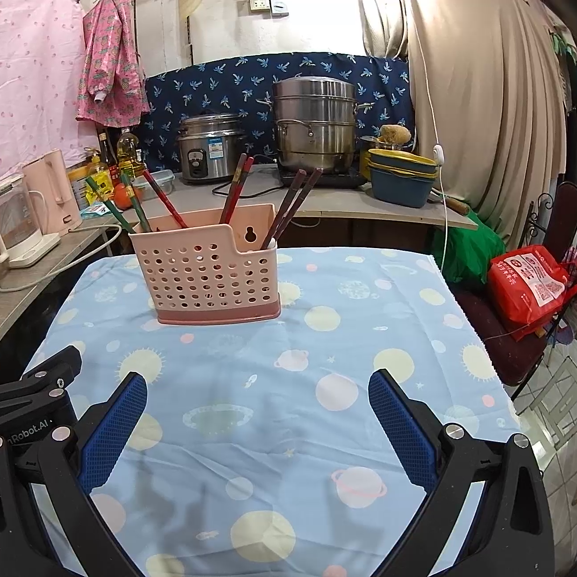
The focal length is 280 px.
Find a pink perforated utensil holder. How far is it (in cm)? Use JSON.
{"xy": [203, 275], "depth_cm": 34.4}
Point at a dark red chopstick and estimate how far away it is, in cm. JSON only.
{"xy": [233, 189], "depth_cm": 33.4}
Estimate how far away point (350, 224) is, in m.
0.778
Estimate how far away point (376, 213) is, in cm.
64.1
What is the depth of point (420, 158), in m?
0.693
